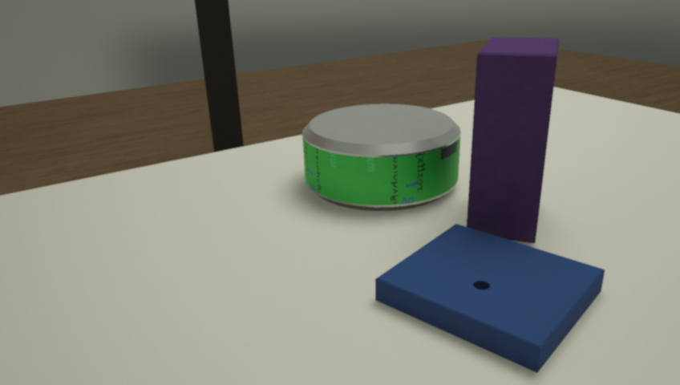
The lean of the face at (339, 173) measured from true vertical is 0 deg.
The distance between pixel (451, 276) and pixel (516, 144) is 6.5 centimeters.
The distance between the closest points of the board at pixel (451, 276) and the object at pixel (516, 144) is 0.9 centimeters.
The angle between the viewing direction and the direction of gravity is 67 deg.
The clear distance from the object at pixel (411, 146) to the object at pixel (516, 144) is 1.3 centimeters.
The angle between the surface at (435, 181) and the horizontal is 90 deg.
